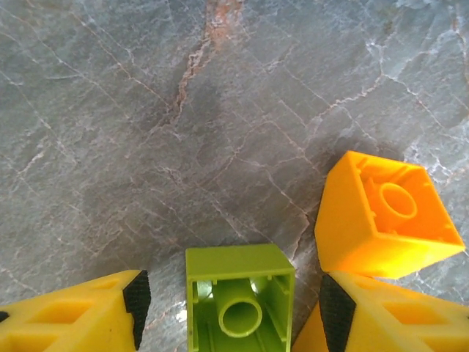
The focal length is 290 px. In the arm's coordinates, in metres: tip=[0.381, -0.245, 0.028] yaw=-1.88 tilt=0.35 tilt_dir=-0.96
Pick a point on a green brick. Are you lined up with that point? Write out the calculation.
Green brick: pixel (238, 297)
Spot straight below the gripper: (234, 283)
Error right in the image ≈ 0.000 m
Error up in the image ≈ 0.001 m
Image right, in the arm's axes = (cos(yaw), sin(yaw)) = (cos(-1.88), sin(-1.88)) = (-0.304, -0.953)
Image up, in the arm's axes = (-sin(yaw), cos(yaw)) = (0.953, -0.304)
Move = error right · image right + error up · image up = 0.000 · (-0.304, -0.953) + 0.001 · (0.953, -0.304) = (0.001, 0.000) m
Target = tip + move = (0.381, -0.245) + (0.001, 0.000) = (0.382, -0.245) m
Length of the move = √(0.001² + 0.000²) = 0.001 m
Lined up (within 0.02 m)? 0.001 < 0.02, so yes
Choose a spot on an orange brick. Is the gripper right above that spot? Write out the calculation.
Orange brick: pixel (385, 215)
Spot straight below the gripper: (234, 283)
Error right in the image ≈ 0.045 m
Error up in the image ≈ 0.023 m
Image right, in the arm's axes = (cos(yaw), sin(yaw)) = (cos(-1.88), sin(-1.88)) = (-0.304, -0.953)
Image up, in the arm's axes = (-sin(yaw), cos(yaw)) = (0.953, -0.304)
Move = error right · image right + error up · image up = 0.045 · (-0.304, -0.953) + 0.023 · (0.953, -0.304) = (0.008, -0.050) m
Target = tip + move = (0.381, -0.245) + (0.008, -0.050) = (0.389, -0.295) m
Length of the move = √(0.008² + (-0.050)²) = 0.051 m
Lined up (within 0.02 m)? 0.051 ≥ 0.02, so no
